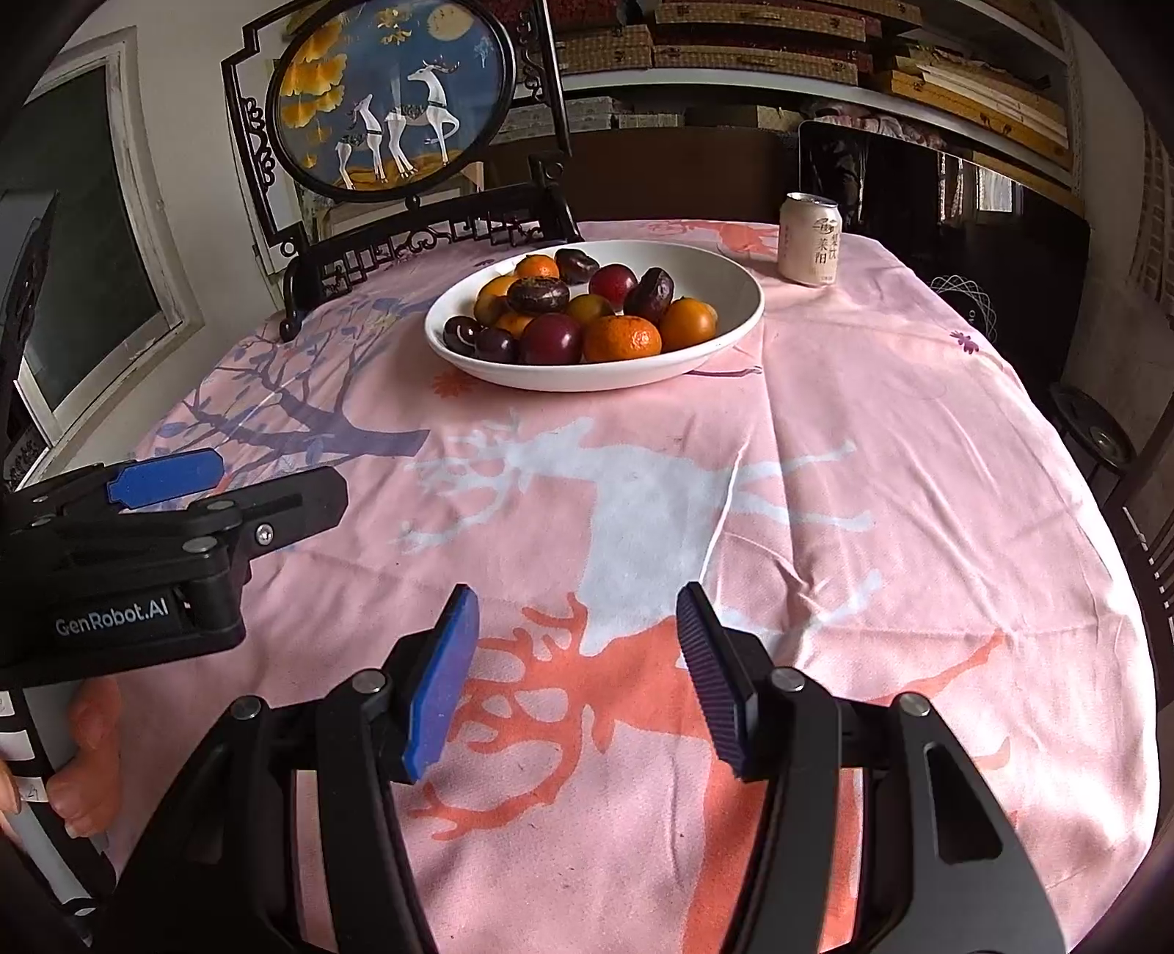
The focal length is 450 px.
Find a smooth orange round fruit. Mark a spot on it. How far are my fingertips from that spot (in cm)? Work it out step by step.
Where the fingertips would meet: at (584, 604), depth: about 12.9 cm
Smooth orange round fruit: at (609, 339), depth: about 24.2 cm
Ahead = object depth - fingertip depth = 24.2 - 12.9 = 11.3 cm
Right of the fingertips: about 1.5 cm
Down from the fingertips: about -11.4 cm
Straight-line distance = sqrt(ahead^2 + right^2 + down^2) = sqrt(11.3^2 + 1.5^2 + (-11.4)^2) = 16.1 cm
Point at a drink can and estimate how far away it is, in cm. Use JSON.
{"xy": [808, 220], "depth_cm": 33.4}
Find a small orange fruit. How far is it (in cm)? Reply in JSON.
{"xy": [536, 266], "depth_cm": 36.1}
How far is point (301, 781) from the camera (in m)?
0.121
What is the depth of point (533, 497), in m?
0.219
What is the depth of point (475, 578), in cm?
18.8
